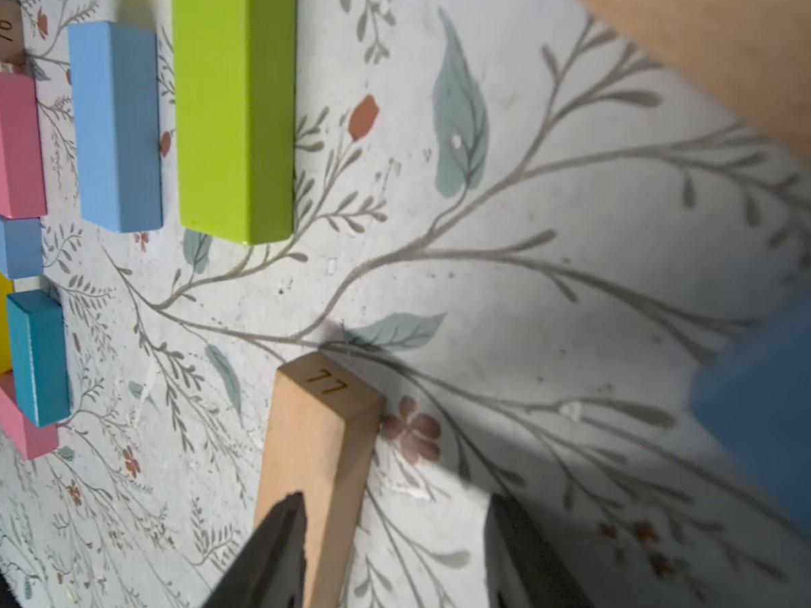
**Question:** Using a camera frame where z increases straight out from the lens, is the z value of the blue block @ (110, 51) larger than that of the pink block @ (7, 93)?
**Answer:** no

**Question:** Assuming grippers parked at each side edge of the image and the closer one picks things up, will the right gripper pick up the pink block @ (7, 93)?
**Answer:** no

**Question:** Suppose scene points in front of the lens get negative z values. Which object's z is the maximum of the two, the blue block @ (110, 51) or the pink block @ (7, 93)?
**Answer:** the blue block

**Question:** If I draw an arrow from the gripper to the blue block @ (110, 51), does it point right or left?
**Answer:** left

